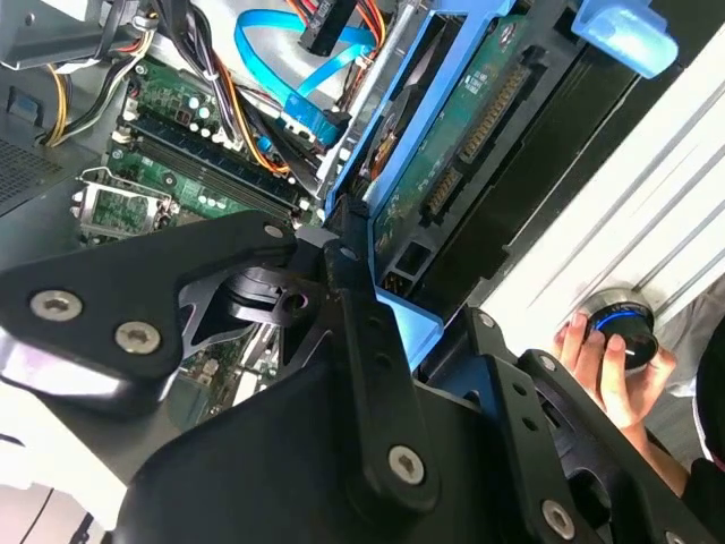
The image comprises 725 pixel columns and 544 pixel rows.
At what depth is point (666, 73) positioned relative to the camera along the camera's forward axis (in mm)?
172

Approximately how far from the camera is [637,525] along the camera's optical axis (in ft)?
0.255

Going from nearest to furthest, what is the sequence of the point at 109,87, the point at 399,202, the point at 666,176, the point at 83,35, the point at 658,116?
the point at 399,202, the point at 83,35, the point at 109,87, the point at 658,116, the point at 666,176

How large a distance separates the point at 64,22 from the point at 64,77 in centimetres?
9.1

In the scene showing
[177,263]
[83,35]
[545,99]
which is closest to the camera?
[177,263]

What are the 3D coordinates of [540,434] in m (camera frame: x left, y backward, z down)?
(-0.033, -0.082, 0.030)

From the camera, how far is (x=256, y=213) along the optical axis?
0.112 m

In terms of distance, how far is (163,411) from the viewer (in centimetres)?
6.8

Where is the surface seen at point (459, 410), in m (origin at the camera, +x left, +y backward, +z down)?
(-0.019, -0.087, 0.027)

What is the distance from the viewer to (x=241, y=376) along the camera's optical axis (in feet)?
1.549

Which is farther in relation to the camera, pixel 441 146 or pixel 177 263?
pixel 441 146

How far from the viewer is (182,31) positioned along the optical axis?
251 mm

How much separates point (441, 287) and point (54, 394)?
9.3 centimetres

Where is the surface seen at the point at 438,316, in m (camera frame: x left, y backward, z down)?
(-0.022, -0.127, 0.013)

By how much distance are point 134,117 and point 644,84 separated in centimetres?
31.4

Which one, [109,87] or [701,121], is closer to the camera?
[109,87]

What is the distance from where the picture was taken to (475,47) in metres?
0.118

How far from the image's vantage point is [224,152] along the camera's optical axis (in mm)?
338

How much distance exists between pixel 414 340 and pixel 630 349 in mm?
370

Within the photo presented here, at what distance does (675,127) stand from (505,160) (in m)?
0.337

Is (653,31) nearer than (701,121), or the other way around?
(653,31)

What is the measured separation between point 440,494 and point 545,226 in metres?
0.171

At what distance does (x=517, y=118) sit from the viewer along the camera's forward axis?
107 millimetres
